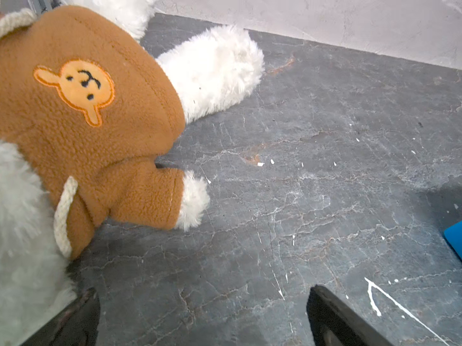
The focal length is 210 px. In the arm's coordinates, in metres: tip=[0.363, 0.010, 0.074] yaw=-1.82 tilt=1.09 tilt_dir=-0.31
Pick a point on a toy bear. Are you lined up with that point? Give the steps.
Toy bear: at (41, 136)
Where the gripper would land if lowered vertically: (193, 319)
Offset right in the picture ≈ -0.087 m
Offset up in the picture ≈ 0.069 m
Picture right, in the arm's axes = (cos(yaw), sin(yaw)) = (cos(-1.82), sin(-1.82)) = (-0.247, -0.969)
Picture up, in the arm's axes = (-sin(yaw), cos(yaw)) = (0.969, -0.247)
Move = offset right * picture right + offset up * picture up = -0.087 * (-0.247, -0.969) + 0.069 * (0.969, -0.247) = (0.088, 0.067) m
Target = tip + move = (0.363, 0.010) + (0.088, 0.067) = (0.451, 0.077) m
Distance to move = sqrt(0.088^2 + 0.067^2) = 0.111 m
Lined up (within 0.02 m)? 0.111 >= 0.02, so no
